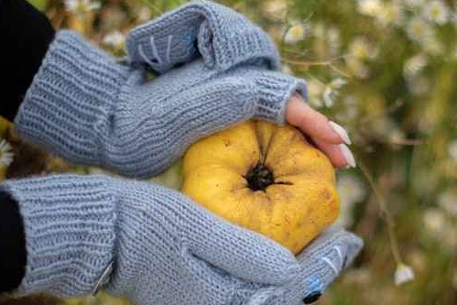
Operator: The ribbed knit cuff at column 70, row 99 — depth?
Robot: ~22.6in
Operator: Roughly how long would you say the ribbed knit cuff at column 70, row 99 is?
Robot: ~3.2in
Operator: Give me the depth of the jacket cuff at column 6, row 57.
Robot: ~22.3in
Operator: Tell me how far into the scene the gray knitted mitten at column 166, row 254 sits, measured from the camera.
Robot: ~20.8in
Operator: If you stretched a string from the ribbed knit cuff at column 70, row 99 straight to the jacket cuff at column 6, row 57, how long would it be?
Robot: ~2.0in
